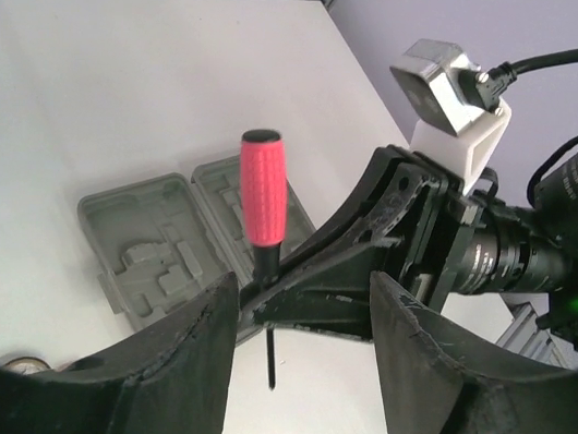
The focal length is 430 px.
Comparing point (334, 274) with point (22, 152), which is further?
point (22, 152)

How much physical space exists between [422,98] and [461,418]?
180 millimetres

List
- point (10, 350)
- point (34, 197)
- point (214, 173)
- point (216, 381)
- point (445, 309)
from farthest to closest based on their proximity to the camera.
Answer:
point (445, 309), point (214, 173), point (34, 197), point (10, 350), point (216, 381)

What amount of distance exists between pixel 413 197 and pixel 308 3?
2.363 feet

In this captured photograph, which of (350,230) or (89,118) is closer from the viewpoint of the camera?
(350,230)

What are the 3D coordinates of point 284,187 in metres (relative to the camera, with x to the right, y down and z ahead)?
(-0.002, -0.014, 0.206)

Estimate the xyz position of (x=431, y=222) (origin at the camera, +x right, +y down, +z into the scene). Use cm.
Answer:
(7.1, 0.3, 20.9)

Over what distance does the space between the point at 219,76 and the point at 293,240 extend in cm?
26.0

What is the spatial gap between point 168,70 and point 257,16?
22.5 centimetres

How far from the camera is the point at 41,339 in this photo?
0.38m

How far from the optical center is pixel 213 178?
1.724 ft

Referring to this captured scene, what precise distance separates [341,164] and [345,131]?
0.07 meters

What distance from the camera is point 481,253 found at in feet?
0.75

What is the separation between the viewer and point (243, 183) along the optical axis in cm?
20.4

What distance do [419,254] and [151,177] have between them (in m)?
0.36

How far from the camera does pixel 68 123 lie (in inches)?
18.60

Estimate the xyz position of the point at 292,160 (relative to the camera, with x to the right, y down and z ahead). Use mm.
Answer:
(6, -81, 617)

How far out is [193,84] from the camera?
58.4 cm

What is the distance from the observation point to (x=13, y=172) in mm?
423

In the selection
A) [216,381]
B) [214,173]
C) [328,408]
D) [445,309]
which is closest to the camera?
[216,381]

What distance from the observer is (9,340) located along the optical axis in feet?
1.19

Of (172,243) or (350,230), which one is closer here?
(350,230)

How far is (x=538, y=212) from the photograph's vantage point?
236mm
